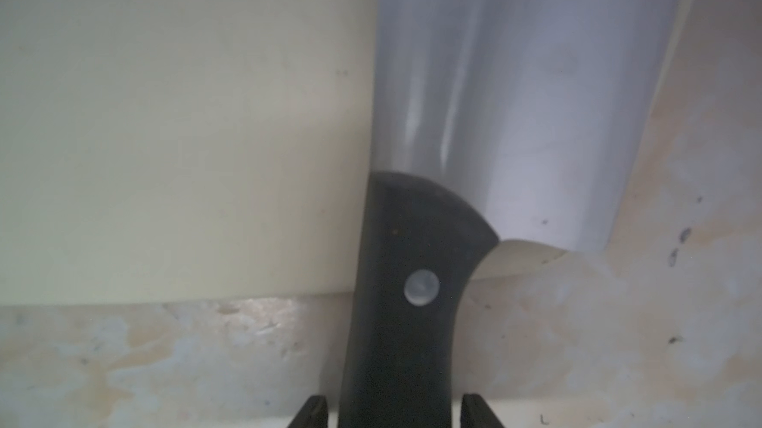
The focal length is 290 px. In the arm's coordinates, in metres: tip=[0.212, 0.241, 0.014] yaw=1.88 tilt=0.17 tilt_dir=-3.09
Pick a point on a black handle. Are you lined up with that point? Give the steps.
Black handle: at (402, 359)
Going straight down, the gripper lands at: (396, 391)
Error right in the picture ≈ 0.000 m
Error up in the picture ≈ 0.029 m
Picture right, in the arm's axes = (cos(yaw), sin(yaw)) = (cos(1.88), sin(1.88)) = (-0.304, 0.953)
Picture up, in the arm's axes = (-sin(yaw), cos(yaw)) = (-0.953, -0.304)
Move = error right × picture right + error up × picture up = 0.000 × (-0.304, 0.953) + 0.029 × (-0.953, -0.304) = (-0.028, -0.009) m
New position = tip + move = (0.212, 0.241) + (-0.028, -0.009) = (0.184, 0.232) m
Distance to move = √((-0.028)² + (-0.009)²) = 0.029 m
Lined up (within 0.02 m)? 0.029 ≥ 0.02, so no
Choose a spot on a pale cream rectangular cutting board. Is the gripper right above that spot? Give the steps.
Pale cream rectangular cutting board: at (178, 83)
Going straight down, the gripper lands at: (396, 391)
Error right in the picture ≈ -0.047 m
Error up in the picture ≈ 0.085 m
Picture right, in the arm's axes = (cos(yaw), sin(yaw)) = (cos(1.88), sin(1.88)) = (-0.304, 0.953)
Picture up, in the arm's axes = (-sin(yaw), cos(yaw)) = (-0.953, -0.304)
Move = error right × picture right + error up × picture up = -0.047 × (-0.304, 0.953) + 0.085 × (-0.953, -0.304) = (-0.067, -0.071) m
New position = tip + move = (0.212, 0.241) + (-0.067, -0.071) = (0.145, 0.170) m
Distance to move = √((-0.067)² + (-0.071)²) = 0.098 m
Lined up (within 0.02 m)? 0.098 ≥ 0.02, so no
